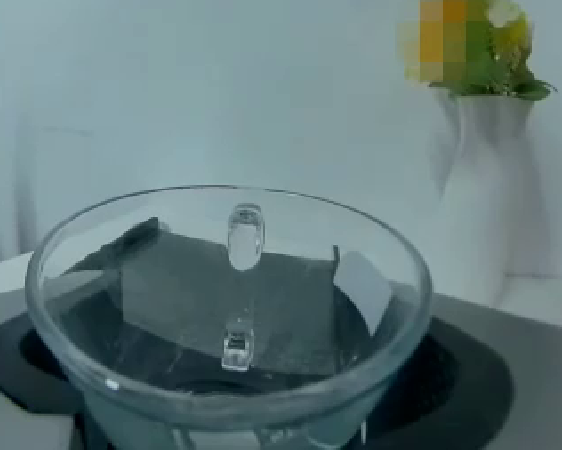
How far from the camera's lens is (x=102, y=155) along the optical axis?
513mm

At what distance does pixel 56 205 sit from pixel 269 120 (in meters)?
0.685

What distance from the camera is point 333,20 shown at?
30.8 cm

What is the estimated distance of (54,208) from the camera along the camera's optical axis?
2.080ft

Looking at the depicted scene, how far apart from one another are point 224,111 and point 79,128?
1.384 ft

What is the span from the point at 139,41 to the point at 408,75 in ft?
1.609

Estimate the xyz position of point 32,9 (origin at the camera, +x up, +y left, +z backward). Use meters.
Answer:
(0.642, 0.801, -0.446)

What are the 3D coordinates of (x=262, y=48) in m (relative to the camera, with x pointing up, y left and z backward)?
(0.264, 0.021, -0.348)

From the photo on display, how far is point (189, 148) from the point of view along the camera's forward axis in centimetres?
44.2

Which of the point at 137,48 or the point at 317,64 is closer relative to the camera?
the point at 317,64

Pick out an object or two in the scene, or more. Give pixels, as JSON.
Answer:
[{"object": "clear glass cup", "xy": [228, 347]}]

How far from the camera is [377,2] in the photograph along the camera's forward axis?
28.3 centimetres

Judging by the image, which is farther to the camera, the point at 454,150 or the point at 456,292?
the point at 454,150

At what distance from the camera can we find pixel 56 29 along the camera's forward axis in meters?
0.443

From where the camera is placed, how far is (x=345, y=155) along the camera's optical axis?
14.80 inches

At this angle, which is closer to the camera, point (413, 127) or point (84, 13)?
point (413, 127)

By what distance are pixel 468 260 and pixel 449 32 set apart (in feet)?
0.728

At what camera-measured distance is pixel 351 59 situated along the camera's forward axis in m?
0.324
